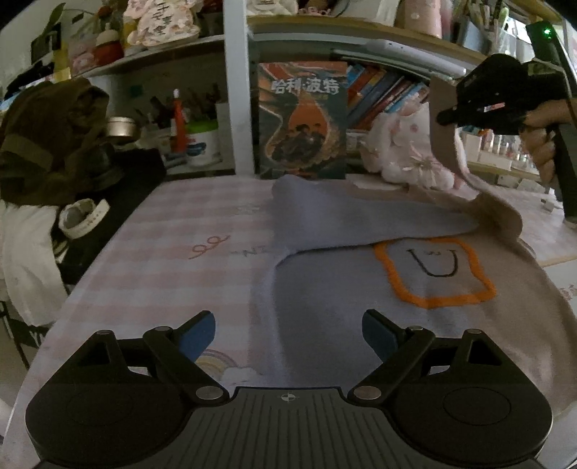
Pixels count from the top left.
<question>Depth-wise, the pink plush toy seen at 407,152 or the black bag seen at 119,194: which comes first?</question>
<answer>The black bag sits closer.</answer>
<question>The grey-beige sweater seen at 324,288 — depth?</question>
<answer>25.5 cm.</answer>
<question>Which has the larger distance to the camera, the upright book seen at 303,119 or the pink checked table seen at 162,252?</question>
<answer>Farther: the upright book</answer>
